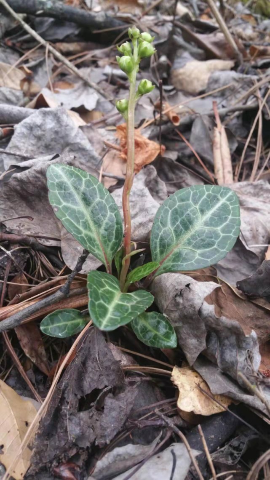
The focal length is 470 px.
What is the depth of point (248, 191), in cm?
37.4
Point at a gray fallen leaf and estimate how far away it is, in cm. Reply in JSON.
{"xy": [203, 324], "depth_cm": 25.4}
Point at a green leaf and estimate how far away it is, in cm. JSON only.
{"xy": [86, 210], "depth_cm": 27.6}
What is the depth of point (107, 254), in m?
0.284
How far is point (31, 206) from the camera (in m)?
0.316
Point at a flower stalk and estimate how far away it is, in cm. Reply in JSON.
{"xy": [129, 119], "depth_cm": 25.4}
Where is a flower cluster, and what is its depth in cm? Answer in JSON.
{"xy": [133, 62], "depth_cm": 25.5}
